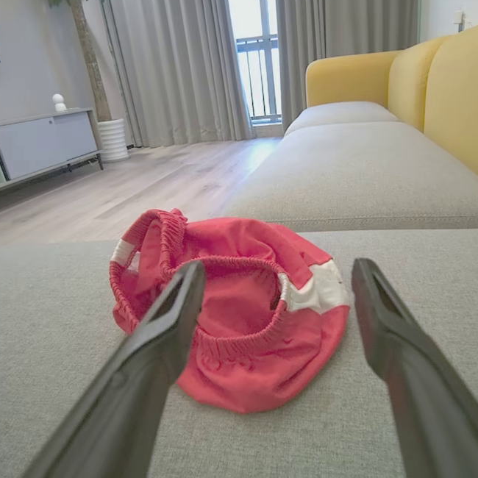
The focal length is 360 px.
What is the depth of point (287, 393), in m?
0.22
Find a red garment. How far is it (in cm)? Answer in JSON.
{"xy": [270, 274], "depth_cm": 25.7}
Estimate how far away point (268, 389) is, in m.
0.22
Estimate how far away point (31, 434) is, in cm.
22.8
